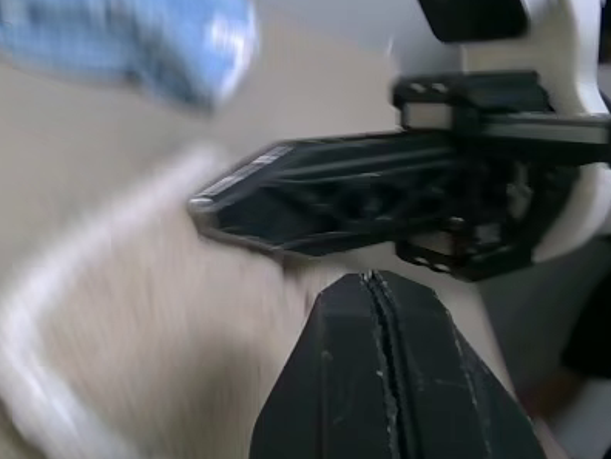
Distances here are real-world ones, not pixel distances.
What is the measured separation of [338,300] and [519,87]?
0.113 m

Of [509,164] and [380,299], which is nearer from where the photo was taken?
[380,299]

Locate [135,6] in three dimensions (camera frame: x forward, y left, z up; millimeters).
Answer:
(336, 93, 122)

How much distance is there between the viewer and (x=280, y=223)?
14.9cm

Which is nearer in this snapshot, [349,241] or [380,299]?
[380,299]

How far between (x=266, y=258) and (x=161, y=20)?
21.3 cm

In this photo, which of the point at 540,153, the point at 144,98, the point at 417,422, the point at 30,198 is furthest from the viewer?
the point at 144,98

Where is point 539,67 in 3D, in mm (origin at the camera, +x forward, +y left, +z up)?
(175, -67, 47)

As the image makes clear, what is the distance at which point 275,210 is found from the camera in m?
0.147

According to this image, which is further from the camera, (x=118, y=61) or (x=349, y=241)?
(x=118, y=61)

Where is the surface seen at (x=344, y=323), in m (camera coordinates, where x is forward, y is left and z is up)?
(0.076, -0.005, -0.012)

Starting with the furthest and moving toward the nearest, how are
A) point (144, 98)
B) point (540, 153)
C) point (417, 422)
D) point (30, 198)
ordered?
point (144, 98) > point (30, 198) > point (540, 153) > point (417, 422)

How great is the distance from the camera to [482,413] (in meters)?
0.064

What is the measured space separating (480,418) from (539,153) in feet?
0.353

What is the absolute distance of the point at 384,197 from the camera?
6.30 inches

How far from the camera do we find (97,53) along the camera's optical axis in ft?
1.145

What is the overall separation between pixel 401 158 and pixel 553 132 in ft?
0.122

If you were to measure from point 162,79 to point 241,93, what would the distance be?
49 mm

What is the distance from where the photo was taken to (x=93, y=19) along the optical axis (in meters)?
0.339

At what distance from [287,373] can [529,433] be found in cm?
2.7

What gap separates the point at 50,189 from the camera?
23.8 cm

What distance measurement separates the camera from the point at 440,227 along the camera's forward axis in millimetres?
176

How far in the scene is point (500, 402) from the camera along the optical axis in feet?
0.216
